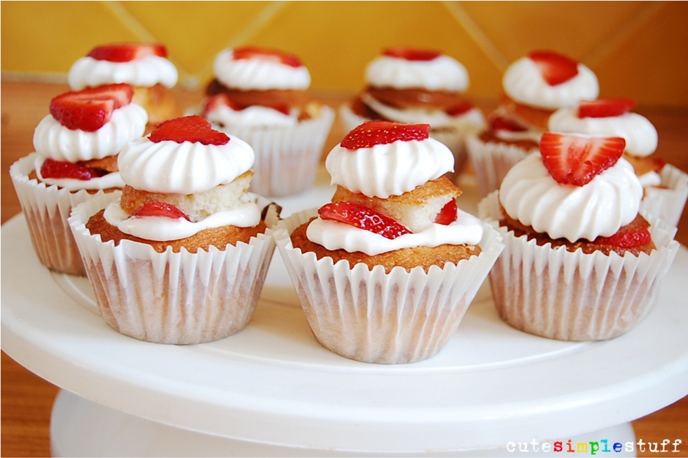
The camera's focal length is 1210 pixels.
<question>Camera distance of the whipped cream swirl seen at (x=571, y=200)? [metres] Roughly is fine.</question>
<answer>That's 0.40 metres.</answer>
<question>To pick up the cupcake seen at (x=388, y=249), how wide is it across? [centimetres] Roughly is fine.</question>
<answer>The cupcake seen at (x=388, y=249): about 7 centimetres.</answer>
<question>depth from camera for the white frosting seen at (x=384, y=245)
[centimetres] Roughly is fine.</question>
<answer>The white frosting seen at (x=384, y=245) sits about 38 centimetres away.</answer>
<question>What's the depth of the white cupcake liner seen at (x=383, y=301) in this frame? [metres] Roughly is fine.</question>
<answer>The white cupcake liner seen at (x=383, y=301) sits about 0.38 metres away.</answer>
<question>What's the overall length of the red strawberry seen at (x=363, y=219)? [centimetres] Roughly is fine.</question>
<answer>I'd say 3 centimetres.</answer>
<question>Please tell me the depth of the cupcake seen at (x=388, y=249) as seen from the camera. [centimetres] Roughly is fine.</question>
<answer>38 centimetres from the camera.</answer>
